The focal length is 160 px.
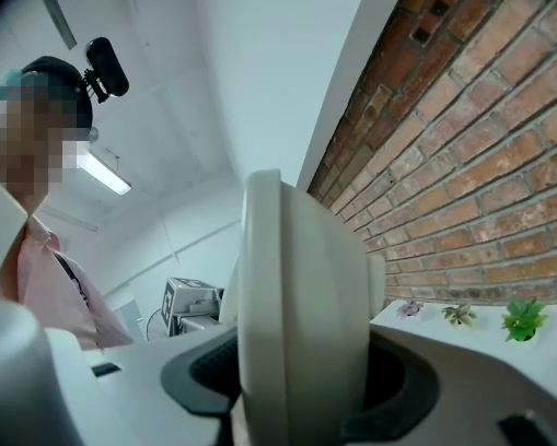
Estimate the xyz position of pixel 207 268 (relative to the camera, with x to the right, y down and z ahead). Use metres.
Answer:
(-1.029, 0.632, 2.240)

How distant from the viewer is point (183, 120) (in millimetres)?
1682

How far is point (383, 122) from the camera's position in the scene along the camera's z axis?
0.36 metres

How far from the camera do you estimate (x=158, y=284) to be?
2.11 m

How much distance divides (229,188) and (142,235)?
162.2 cm

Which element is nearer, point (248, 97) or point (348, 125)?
point (348, 125)

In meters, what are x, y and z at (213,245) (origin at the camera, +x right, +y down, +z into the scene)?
(-0.951, 0.317, 2.355)

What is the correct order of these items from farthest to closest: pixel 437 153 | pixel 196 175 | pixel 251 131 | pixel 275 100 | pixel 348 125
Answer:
pixel 196 175
pixel 251 131
pixel 275 100
pixel 348 125
pixel 437 153

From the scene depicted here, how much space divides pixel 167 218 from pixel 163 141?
3.885ft

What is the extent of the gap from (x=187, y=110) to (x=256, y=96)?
149.8 cm

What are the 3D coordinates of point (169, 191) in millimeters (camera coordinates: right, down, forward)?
(-1839, -547, 2558)

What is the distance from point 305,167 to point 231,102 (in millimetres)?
899

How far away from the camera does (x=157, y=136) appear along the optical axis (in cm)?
166.8

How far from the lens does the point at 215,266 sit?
225.8cm

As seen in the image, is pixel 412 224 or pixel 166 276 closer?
pixel 412 224

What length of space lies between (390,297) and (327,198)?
0.57 metres

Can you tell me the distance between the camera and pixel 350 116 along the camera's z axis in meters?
0.45

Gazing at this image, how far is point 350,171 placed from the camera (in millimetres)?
565

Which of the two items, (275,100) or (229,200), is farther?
(229,200)

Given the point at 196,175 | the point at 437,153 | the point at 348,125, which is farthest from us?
the point at 196,175

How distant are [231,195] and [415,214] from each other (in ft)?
8.43

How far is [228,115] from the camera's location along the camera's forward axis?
131.9 centimetres

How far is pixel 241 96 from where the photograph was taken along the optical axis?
83.3cm
